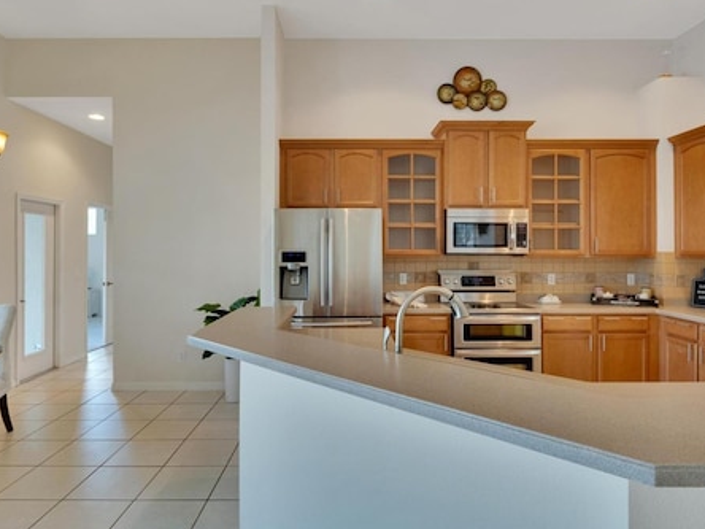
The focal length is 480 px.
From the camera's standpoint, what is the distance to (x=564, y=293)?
4.79 meters

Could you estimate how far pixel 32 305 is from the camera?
5324 millimetres

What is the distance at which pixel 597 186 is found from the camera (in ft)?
14.8

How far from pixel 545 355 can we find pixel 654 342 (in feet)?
3.15

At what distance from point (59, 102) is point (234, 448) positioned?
4.00m

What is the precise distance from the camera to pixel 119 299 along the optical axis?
187 inches

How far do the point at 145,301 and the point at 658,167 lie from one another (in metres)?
5.10

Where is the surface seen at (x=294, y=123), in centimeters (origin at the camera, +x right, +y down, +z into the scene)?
(-59, -142, 482)

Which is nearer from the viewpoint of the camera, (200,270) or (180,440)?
(180,440)

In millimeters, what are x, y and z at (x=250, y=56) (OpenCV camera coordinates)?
(-1023, -2070, 4765)

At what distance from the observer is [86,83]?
475 cm

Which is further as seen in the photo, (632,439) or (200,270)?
(200,270)

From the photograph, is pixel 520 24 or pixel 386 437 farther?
pixel 520 24

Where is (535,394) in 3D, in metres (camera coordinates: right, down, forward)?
(0.45, 0.32, 1.19)

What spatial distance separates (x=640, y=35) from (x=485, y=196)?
2.27 m

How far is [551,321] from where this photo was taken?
4134 mm

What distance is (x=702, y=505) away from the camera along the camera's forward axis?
3.29ft

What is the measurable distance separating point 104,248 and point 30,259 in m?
1.98

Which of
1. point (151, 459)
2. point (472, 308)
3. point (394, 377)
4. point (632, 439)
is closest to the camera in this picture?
point (632, 439)

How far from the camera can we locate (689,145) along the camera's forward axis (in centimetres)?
418

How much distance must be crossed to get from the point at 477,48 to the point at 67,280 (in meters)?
5.36

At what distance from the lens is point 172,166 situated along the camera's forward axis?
15.6 feet

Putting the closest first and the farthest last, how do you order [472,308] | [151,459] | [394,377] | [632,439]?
1. [632,439]
2. [394,377]
3. [151,459]
4. [472,308]
